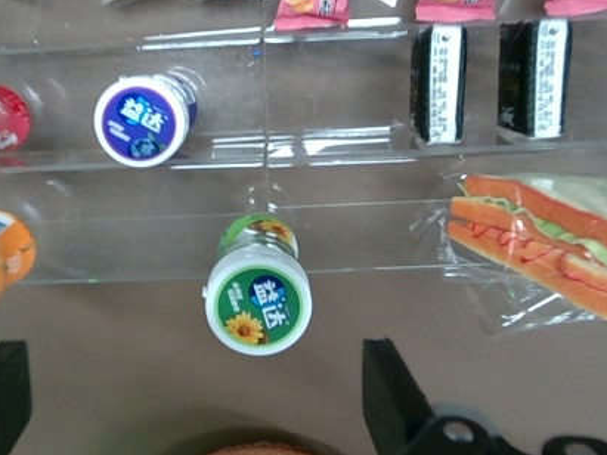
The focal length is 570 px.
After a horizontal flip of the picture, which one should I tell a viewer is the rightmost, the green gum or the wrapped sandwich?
the green gum

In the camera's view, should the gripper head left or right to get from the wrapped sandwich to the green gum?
left

